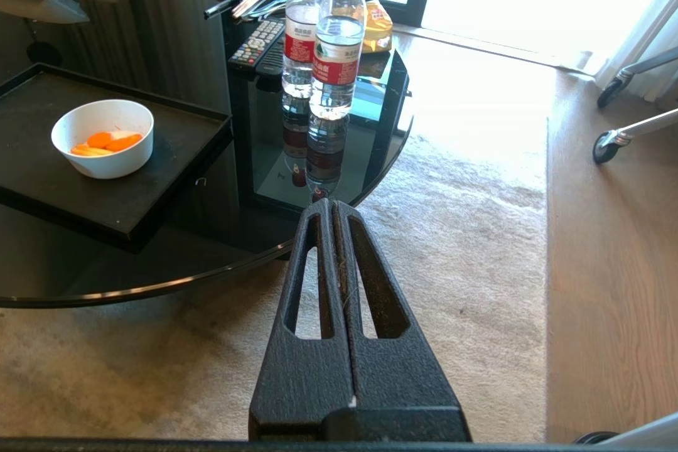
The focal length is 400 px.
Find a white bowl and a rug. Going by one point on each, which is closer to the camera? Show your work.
White bowl: pixel (110, 115), depth ≈ 54.8 cm
Rug: pixel (137, 369), depth ≈ 78.5 cm
Depths: 54.8 < 78.5
Answer: white bowl
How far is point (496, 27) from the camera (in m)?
1.749
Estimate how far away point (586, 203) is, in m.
1.158
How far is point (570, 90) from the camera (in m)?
1.540
